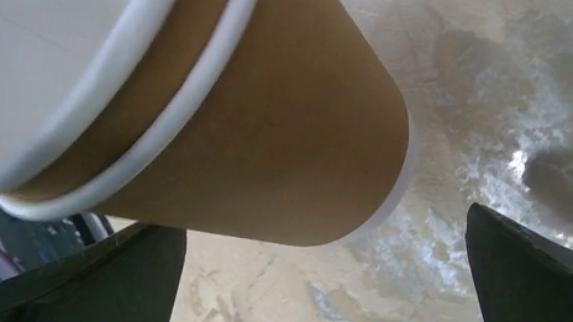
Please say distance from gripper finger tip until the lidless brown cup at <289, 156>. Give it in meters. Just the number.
0.052
